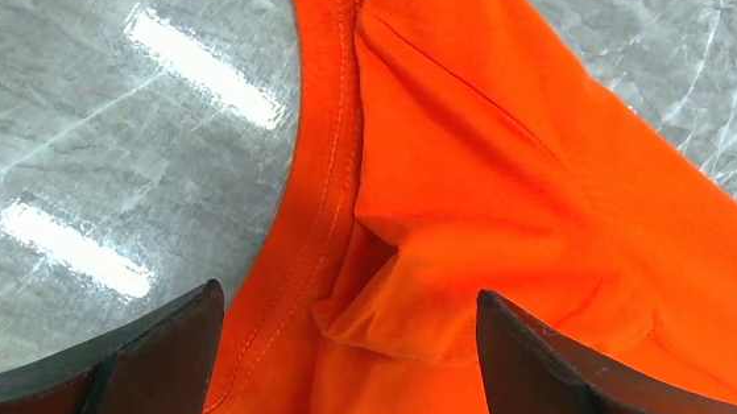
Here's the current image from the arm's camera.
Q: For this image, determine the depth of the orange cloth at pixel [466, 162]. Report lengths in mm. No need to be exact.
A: 237 mm
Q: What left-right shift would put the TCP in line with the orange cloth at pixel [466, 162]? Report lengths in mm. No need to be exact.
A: 49 mm to the right
